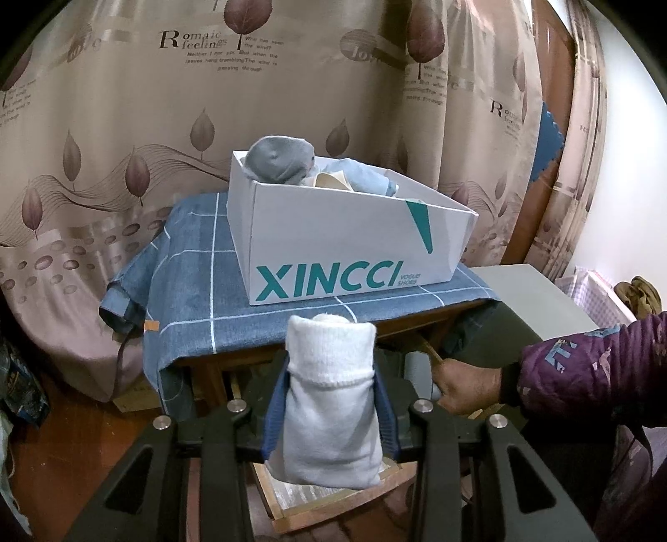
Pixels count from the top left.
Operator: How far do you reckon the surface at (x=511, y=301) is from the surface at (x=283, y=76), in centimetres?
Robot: 64 cm
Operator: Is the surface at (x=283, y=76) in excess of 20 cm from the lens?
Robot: yes
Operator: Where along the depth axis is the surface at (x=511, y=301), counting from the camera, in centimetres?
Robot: 43 cm
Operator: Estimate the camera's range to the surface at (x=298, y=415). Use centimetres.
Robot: 10 cm
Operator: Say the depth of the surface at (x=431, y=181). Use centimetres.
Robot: 46 cm
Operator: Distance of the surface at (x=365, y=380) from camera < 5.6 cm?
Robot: no
